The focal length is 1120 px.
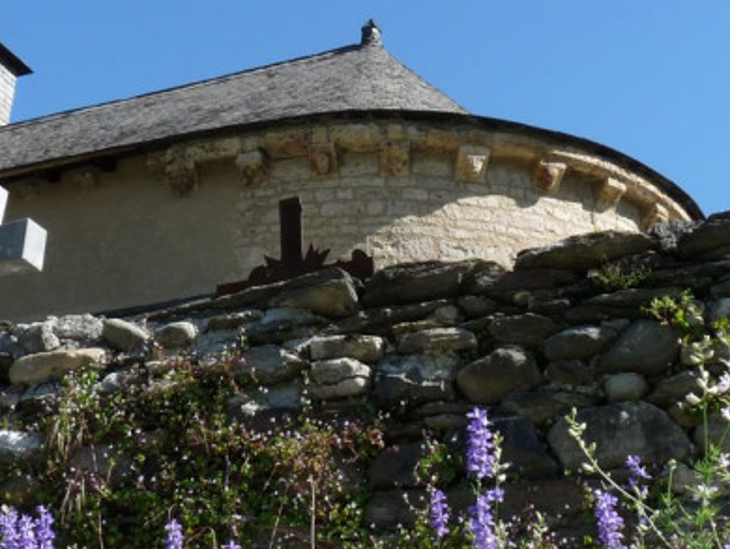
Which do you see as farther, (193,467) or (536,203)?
(536,203)

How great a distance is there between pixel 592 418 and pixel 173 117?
27.4ft

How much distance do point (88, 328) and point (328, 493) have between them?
1.45 meters

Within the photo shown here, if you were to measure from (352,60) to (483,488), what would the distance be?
896 cm

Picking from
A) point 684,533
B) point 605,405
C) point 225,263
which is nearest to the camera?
point 684,533

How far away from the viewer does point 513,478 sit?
3753 mm

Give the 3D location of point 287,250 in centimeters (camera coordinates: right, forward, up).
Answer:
(-37, 530, 11)

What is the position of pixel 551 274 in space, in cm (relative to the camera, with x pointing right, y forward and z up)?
(70, 423, 0)

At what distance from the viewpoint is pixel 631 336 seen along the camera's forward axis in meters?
3.91

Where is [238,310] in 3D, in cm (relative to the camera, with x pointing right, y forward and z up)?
(-52, 461, -15)

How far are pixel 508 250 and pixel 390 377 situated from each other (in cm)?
530

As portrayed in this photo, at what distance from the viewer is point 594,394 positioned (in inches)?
153

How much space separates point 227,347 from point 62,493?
0.83 m

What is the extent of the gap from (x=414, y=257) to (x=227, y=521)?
542cm

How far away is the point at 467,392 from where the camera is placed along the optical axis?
4008mm

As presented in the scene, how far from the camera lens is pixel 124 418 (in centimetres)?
430

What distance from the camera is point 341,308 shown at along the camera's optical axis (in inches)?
174

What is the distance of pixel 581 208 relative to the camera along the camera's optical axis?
9829 mm

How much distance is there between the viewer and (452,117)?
30.2 ft

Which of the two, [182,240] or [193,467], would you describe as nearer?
[193,467]

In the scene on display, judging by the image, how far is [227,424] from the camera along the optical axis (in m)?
4.18

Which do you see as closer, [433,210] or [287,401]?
[287,401]

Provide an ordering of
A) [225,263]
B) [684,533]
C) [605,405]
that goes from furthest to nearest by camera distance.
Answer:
1. [225,263]
2. [605,405]
3. [684,533]
